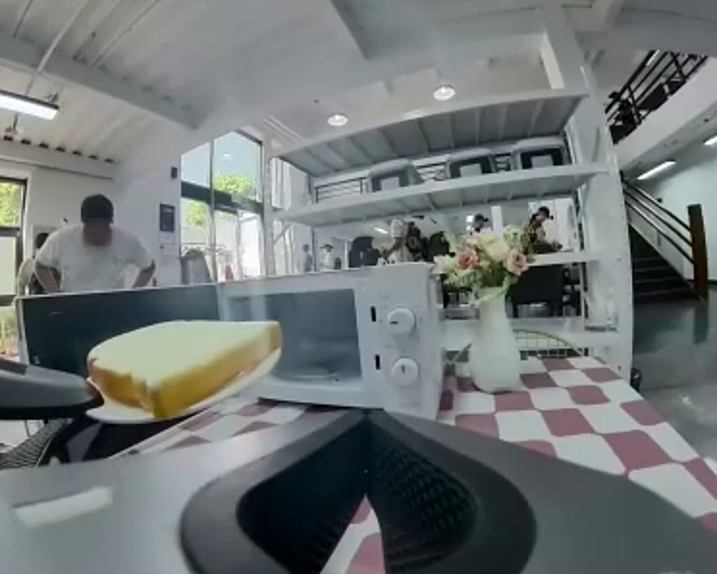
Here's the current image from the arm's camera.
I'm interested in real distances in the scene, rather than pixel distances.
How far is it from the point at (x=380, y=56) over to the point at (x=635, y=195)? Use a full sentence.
distance from the point at (x=380, y=56) to the point at (x=635, y=195) is roughly 5.12 meters

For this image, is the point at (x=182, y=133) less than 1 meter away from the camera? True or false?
False

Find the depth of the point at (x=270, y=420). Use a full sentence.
From the viewpoint of this photo, the point at (x=270, y=420) is 0.48 meters away.

